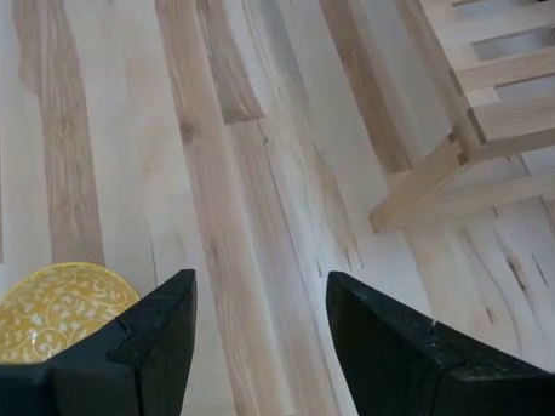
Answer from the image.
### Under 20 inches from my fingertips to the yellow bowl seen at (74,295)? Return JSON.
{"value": true}

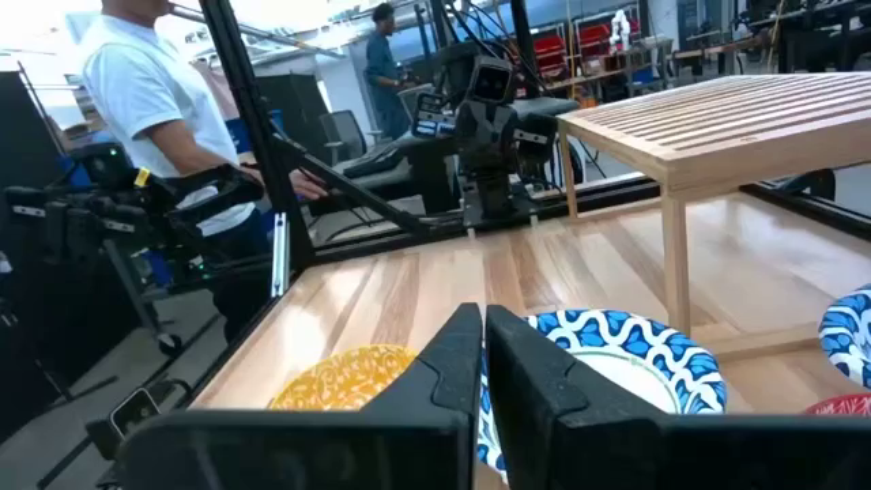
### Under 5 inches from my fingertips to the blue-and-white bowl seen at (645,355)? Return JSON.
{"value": false}

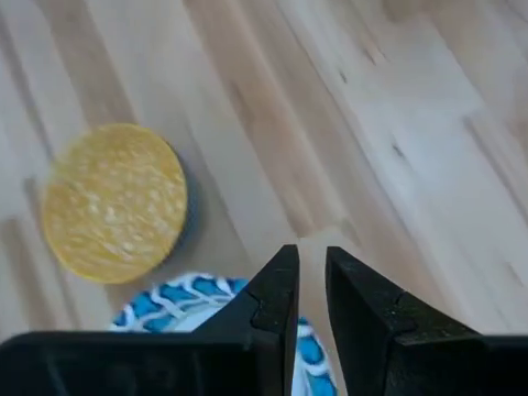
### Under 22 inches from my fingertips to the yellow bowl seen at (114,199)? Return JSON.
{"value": true}

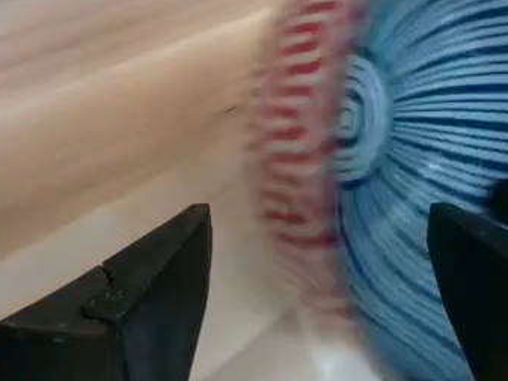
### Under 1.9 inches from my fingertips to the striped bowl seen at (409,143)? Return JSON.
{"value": false}

